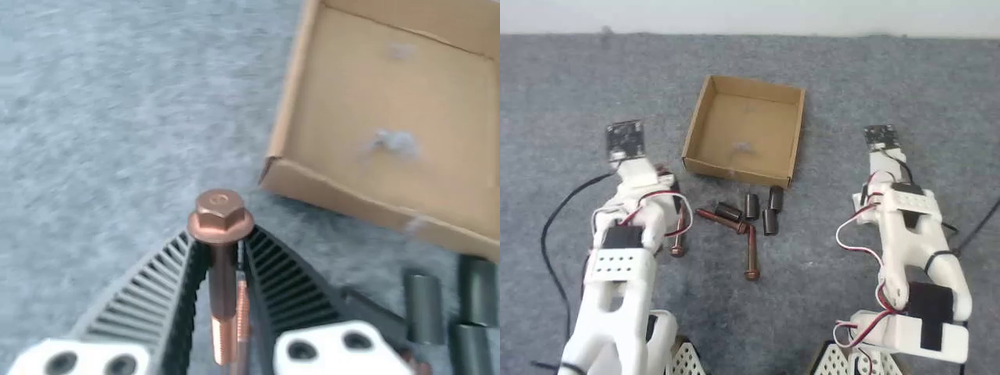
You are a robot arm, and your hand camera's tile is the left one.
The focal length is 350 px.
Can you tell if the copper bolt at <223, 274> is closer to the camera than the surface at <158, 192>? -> Yes
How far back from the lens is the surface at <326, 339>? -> 75 mm
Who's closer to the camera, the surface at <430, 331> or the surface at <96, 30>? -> The surface at <430, 331>
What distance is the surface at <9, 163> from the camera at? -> 211 mm
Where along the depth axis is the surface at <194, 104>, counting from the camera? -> 233 mm
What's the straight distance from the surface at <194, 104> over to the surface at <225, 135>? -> 31 mm
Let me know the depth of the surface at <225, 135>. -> 226 mm
